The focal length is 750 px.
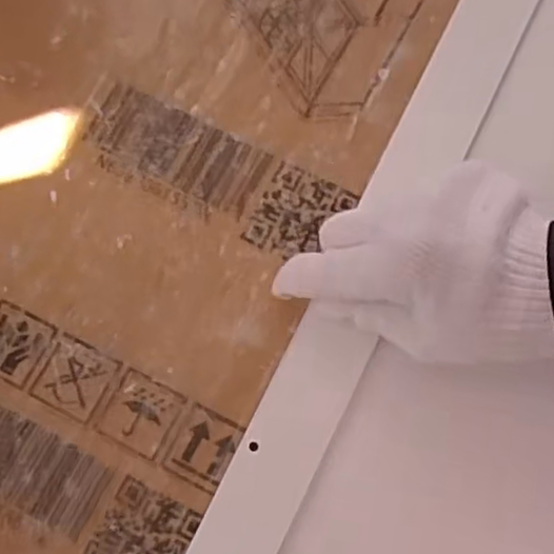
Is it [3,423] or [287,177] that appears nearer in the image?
[3,423]

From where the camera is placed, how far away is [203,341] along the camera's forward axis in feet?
1.301

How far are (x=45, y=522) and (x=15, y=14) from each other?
28.8 centimetres

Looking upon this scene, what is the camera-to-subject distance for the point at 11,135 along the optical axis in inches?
16.71

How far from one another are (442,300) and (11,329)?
22.0 cm

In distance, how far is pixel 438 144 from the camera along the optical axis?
1.292 feet

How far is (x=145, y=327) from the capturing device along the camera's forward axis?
1.300ft

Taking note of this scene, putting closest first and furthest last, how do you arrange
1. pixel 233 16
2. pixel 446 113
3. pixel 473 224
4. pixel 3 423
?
pixel 473 224
pixel 3 423
pixel 446 113
pixel 233 16

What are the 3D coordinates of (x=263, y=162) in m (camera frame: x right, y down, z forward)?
(-0.008, -0.062, 0.427)

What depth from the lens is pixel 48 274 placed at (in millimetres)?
400

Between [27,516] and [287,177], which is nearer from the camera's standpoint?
[27,516]

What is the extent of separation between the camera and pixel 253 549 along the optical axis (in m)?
0.349

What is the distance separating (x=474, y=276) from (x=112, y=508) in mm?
205

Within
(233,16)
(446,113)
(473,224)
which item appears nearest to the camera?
(473,224)

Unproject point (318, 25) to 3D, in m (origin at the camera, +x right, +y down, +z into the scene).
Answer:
(0.023, -0.143, 0.457)

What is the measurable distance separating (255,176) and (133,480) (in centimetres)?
17.7

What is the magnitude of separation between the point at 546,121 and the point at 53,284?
0.929 feet

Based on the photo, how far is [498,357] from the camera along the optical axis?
346 mm

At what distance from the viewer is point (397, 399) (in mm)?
376

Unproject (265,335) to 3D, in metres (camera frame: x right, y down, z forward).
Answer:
(-0.006, 0.032, 0.398)

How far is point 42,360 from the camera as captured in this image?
0.386m

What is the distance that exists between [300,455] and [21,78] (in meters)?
0.263

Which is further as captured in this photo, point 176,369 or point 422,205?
point 176,369
